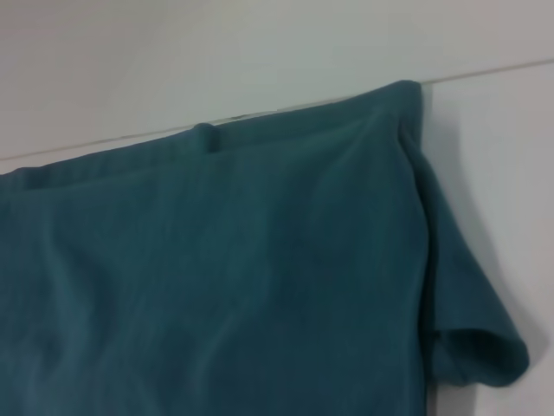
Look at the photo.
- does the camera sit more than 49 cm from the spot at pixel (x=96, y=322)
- No
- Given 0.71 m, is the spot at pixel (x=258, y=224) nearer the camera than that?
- Yes
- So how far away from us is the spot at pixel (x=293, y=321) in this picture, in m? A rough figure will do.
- 0.29 m, roughly.
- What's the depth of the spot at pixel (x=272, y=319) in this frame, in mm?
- 299 mm, roughly.
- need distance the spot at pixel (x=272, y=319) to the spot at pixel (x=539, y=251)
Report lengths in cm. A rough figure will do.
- I get 14 cm.
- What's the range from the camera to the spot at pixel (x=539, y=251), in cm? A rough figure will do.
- The spot at pixel (x=539, y=251) sits about 26 cm away.
